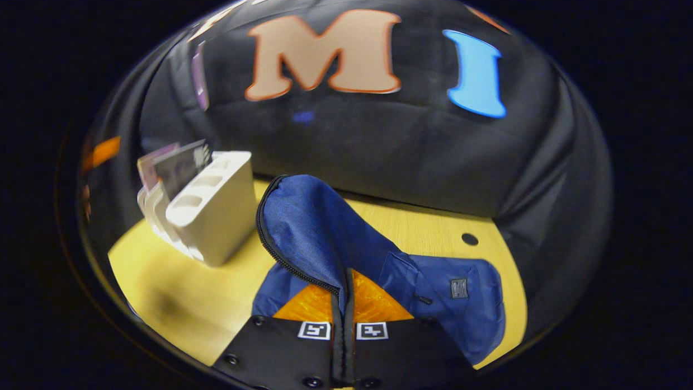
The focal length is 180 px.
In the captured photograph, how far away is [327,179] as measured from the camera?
1.639ft

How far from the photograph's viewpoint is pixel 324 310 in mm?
80

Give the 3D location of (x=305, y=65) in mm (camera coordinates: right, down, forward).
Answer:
(-89, -322, 288)

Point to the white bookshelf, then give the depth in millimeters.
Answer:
[213, 216], 247 millimeters

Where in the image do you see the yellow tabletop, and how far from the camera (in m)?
[213,294], 0.202 m

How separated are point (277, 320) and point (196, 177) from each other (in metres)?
0.411

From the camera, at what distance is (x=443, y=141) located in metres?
0.365

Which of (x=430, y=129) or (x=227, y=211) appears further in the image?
(x=430, y=129)

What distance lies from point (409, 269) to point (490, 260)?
0.954ft

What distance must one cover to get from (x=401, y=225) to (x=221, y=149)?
0.613 metres

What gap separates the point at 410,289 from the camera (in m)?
0.214

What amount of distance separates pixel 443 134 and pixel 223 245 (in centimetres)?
54.3

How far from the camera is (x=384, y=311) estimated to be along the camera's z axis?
79 millimetres

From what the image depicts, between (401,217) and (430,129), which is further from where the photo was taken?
(401,217)

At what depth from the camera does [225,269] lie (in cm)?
25.8

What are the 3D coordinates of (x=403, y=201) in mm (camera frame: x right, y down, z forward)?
(164, 20, 495)

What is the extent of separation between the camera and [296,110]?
14.71 inches

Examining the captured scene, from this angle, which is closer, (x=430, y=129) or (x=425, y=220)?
(x=430, y=129)

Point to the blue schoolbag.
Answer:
[325,233]

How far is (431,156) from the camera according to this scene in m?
0.395
